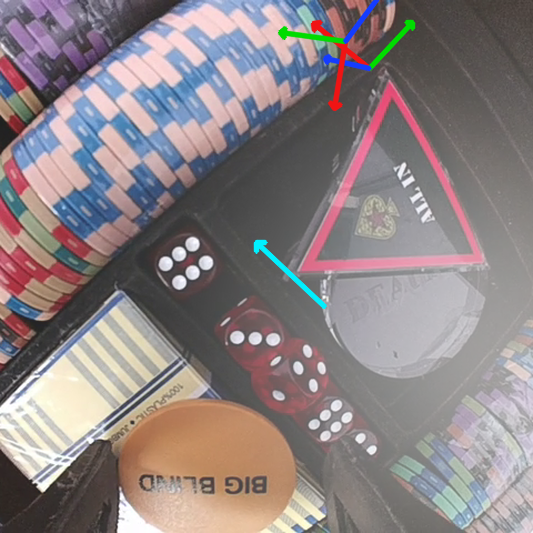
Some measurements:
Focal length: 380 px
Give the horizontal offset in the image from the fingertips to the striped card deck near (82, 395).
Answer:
0.037 metres left
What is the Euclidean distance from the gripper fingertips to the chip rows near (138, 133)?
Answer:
0.083 metres
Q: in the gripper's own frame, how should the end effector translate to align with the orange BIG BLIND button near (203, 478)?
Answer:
0.005 metres left; 0.001 metres down
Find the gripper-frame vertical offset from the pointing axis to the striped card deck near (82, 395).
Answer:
0.016 metres up
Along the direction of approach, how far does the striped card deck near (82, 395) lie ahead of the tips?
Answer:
0.007 metres
